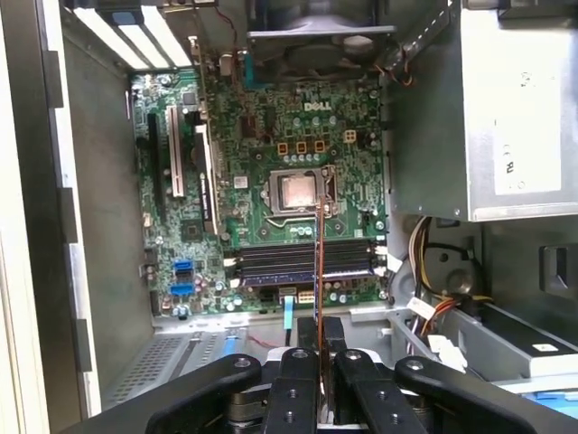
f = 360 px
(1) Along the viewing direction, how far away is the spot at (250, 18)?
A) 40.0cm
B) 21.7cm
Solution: B
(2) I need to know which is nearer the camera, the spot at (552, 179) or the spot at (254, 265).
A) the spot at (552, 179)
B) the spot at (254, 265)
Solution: A
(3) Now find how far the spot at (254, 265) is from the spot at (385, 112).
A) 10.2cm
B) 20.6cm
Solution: B
